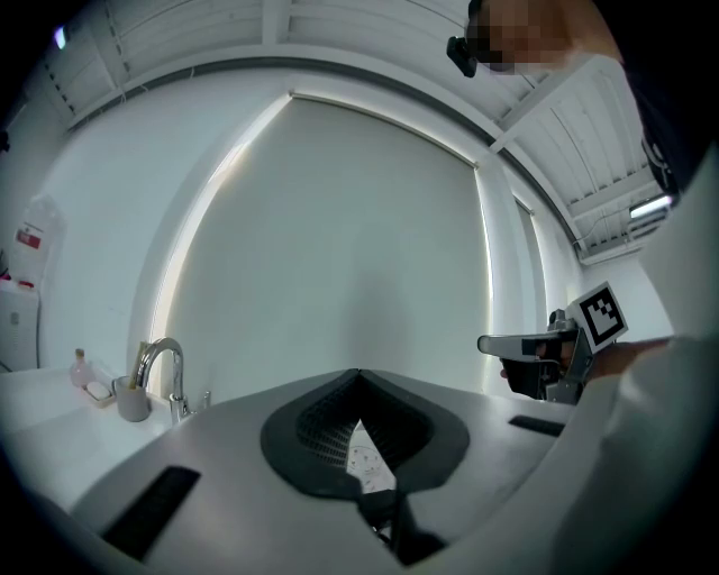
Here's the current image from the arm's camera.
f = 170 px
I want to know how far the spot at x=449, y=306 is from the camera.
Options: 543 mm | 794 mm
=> 794 mm
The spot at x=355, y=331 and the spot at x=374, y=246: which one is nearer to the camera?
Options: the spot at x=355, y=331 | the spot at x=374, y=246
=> the spot at x=355, y=331
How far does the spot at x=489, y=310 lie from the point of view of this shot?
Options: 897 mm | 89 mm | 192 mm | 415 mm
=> 897 mm
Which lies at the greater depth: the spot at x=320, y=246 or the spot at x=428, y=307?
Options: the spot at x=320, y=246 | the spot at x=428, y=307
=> the spot at x=428, y=307
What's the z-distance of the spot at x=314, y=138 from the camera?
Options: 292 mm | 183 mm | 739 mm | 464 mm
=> 739 mm
